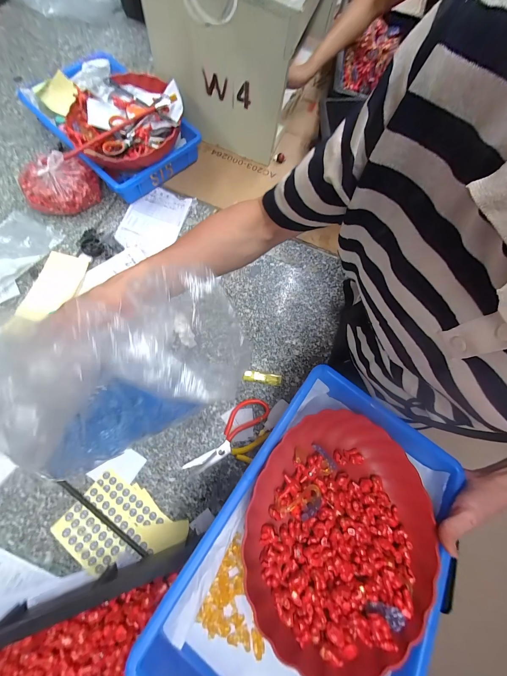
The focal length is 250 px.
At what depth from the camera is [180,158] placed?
1.989 ft

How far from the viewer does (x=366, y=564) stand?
0.960 feet

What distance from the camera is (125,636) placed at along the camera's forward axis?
35.9 cm

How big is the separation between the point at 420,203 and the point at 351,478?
349 mm

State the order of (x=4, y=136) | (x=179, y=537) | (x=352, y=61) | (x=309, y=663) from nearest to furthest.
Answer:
1. (x=309, y=663)
2. (x=179, y=537)
3. (x=4, y=136)
4. (x=352, y=61)

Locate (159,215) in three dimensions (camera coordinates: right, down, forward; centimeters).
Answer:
(-22.3, -29.1, 60.2)

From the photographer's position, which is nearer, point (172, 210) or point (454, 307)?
point (454, 307)

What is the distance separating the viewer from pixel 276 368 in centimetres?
53.8

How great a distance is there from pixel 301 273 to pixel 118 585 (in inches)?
24.47

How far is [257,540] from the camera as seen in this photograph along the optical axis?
30.1 cm

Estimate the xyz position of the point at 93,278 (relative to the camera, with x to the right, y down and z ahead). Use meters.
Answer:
(-0.338, -0.126, 0.537)

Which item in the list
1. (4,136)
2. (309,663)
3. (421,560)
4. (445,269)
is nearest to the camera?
(445,269)

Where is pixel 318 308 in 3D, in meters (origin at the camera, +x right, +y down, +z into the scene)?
(0.149, -0.068, 0.585)

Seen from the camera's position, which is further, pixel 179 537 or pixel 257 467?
pixel 179 537

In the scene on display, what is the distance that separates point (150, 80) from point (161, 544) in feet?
3.068

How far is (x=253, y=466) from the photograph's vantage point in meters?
0.300

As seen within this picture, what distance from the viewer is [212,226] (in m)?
0.315

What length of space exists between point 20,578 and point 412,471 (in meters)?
0.621

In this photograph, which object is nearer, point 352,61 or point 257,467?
point 257,467

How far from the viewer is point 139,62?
0.737 m

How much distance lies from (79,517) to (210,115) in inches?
34.88

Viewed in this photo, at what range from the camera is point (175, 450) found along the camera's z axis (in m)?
0.471
